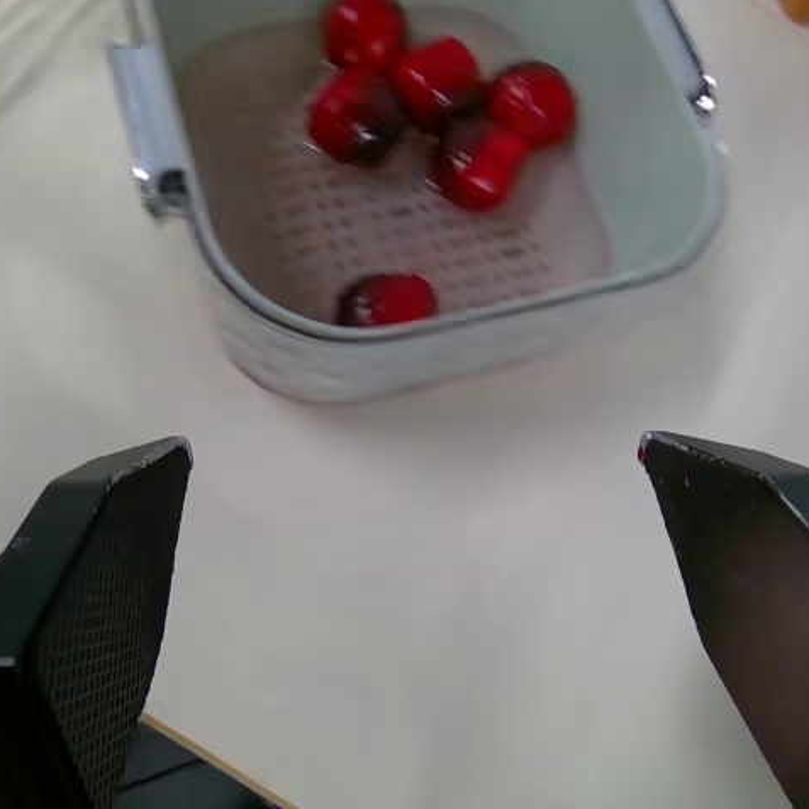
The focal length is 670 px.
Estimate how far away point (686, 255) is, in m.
0.166
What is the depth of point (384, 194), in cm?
22.6
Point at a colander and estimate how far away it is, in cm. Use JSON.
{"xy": [613, 211], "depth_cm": 21.2}
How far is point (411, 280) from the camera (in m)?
0.199
